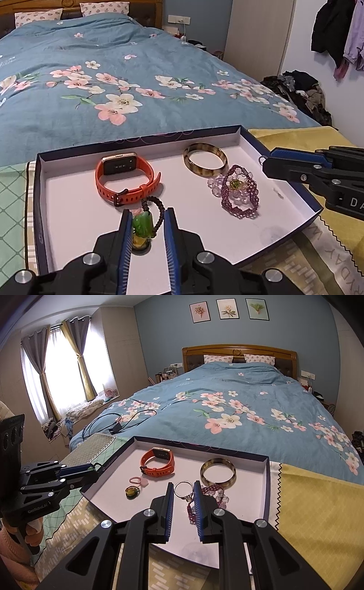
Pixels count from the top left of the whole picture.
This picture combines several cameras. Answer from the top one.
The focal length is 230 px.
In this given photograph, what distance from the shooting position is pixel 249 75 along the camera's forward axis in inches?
89.95

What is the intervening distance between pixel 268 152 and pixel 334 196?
193 millimetres

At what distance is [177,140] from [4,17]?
7.099 feet

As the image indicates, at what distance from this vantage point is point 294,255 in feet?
0.683

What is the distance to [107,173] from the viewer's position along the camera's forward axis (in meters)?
0.253

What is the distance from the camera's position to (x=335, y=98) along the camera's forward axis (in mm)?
1413

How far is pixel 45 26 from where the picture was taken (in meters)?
1.340

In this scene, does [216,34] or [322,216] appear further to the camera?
[216,34]

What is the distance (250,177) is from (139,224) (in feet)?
0.592

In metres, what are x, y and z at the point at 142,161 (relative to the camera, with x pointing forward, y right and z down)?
(0.260, -0.046, 0.016)

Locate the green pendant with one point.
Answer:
[142,225]

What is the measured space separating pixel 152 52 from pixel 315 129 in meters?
0.946

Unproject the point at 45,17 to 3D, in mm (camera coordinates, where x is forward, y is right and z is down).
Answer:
(1403, -1088, -1137)

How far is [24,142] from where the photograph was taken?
361 millimetres

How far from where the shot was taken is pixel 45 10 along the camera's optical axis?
1443mm

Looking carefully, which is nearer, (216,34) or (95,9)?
(95,9)

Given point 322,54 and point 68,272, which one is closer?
point 68,272

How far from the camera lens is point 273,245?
0.188 m
